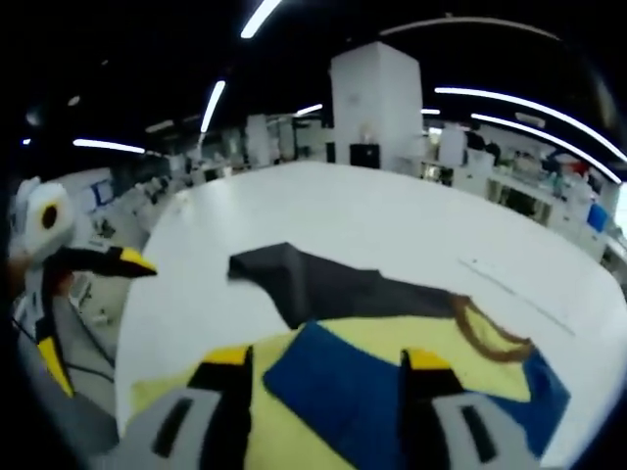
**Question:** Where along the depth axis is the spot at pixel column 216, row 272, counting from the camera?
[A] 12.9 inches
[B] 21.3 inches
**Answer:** A

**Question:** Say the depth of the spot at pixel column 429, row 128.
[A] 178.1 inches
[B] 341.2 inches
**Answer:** A

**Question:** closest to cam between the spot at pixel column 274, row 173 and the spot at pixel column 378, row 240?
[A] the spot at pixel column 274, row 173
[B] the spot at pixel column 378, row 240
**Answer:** B

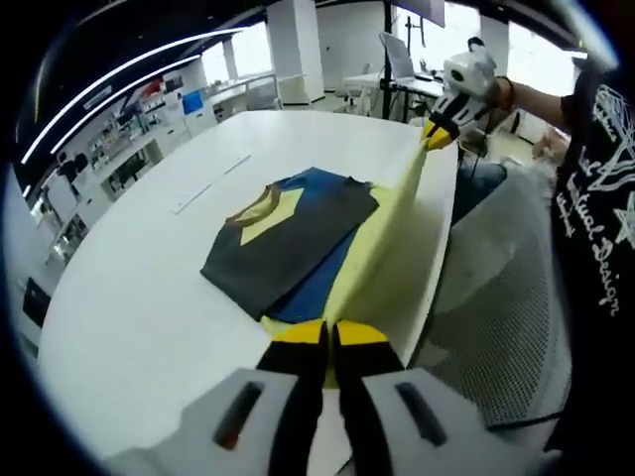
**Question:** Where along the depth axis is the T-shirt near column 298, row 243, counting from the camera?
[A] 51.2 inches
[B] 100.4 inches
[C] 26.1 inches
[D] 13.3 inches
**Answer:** D

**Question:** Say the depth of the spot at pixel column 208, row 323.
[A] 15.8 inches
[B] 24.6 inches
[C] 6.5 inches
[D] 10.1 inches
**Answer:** D

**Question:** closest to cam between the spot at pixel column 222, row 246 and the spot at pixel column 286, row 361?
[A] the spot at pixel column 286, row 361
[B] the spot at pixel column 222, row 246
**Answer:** A

